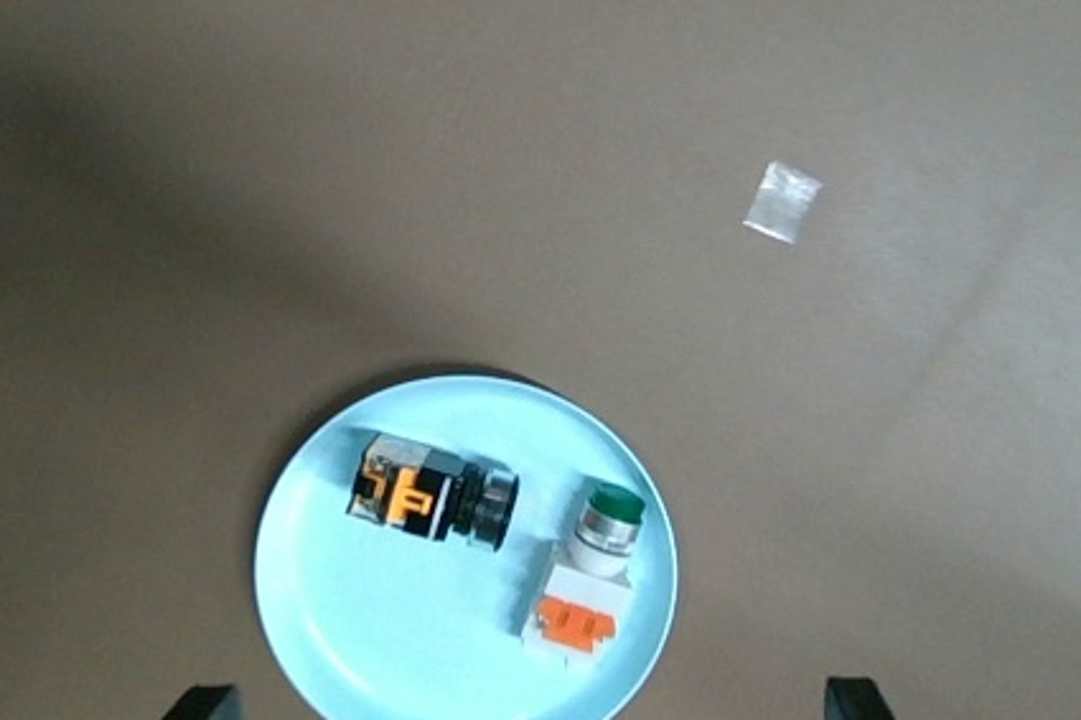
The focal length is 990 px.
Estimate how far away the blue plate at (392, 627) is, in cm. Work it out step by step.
Real size ≈ 18.5 cm
Edges: (255, 572), (675, 572)
Size in the image = 675 - 255 = 420 px
Distance = focal length × real size / size in the image = 990 × 18.5 / 420 = 43.6 cm
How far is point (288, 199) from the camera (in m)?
0.416
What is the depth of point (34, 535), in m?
0.437
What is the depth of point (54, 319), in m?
0.420
